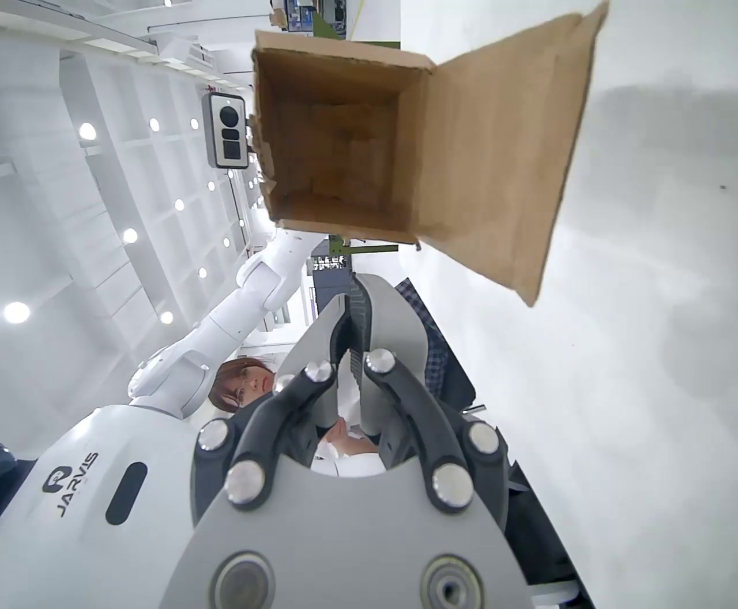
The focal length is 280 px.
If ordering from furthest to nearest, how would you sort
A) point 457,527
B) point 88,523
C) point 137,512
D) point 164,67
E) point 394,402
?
1. point 164,67
2. point 137,512
3. point 88,523
4. point 394,402
5. point 457,527

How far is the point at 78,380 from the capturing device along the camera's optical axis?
3.580 metres

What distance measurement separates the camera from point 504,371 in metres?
0.302

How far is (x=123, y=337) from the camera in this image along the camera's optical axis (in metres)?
4.175

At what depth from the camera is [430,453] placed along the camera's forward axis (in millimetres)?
62

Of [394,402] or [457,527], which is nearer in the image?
[457,527]

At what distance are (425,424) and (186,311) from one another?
20.828ft

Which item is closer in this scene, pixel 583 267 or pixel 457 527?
pixel 457 527

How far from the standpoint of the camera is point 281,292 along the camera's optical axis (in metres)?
0.547

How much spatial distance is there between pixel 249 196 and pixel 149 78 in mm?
2975

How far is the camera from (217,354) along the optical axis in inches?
20.91

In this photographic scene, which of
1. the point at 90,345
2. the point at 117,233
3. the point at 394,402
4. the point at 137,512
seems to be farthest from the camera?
the point at 117,233

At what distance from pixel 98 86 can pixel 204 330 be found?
19.362ft

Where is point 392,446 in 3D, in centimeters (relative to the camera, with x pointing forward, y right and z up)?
(8.3, 1.1, -4.6)

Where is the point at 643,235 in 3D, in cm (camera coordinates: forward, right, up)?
(13.8, 16.0, 3.4)

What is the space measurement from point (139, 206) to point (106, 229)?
0.640m

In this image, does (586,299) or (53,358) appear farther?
(53,358)

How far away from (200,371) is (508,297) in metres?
0.547

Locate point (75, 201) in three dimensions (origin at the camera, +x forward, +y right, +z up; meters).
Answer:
(3.688, -4.058, 1.364)

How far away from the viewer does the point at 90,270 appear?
12.540 ft

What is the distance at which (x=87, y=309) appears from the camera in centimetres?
391.4

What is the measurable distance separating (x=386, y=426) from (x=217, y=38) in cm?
657.6

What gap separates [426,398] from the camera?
75mm
